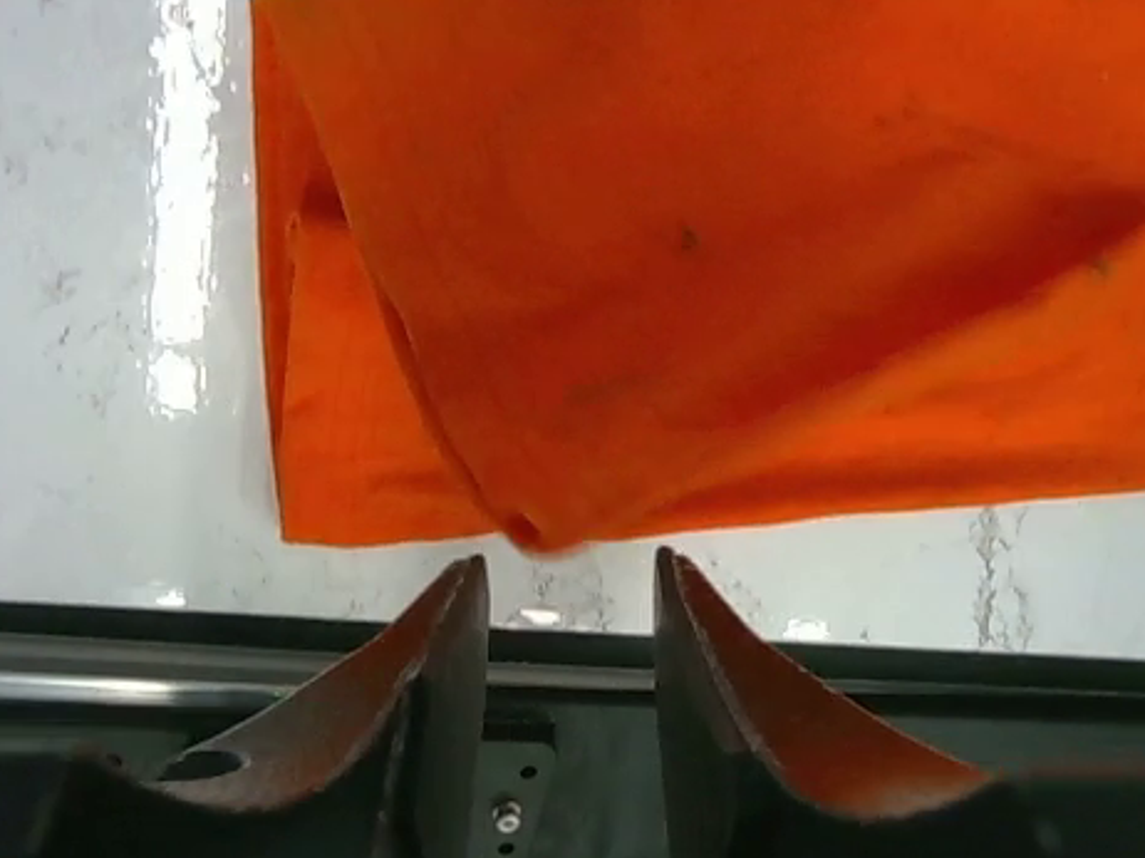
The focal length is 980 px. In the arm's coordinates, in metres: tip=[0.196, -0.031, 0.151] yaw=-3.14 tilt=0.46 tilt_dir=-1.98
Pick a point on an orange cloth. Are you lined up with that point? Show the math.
Orange cloth: at (752, 234)
Where the gripper would land: (474, 301)
Gap right in the image ≈ 0.080 m
Gap up in the image ≈ 0.014 m
Image right, in the arm's axes = (cos(yaw), sin(yaw)) = (cos(-3.14), sin(-3.14)) = (-1.000, -0.002)
Image up, in the arm's axes = (-sin(yaw), cos(yaw)) = (0.002, -1.000)
Move = gap right · image right + gap up · image up = 0.080 · (-1.000, -0.002) + 0.014 · (0.002, -1.000) = (-0.080, -0.014) m
Target = tip + move = (0.196, -0.031) + (-0.080, -0.014) = (0.116, -0.045) m
Distance to move = √((-0.080)² + (-0.014)²) = 0.081 m
Lined up (within 0.02 m)? 0.081 ≥ 0.02, so no
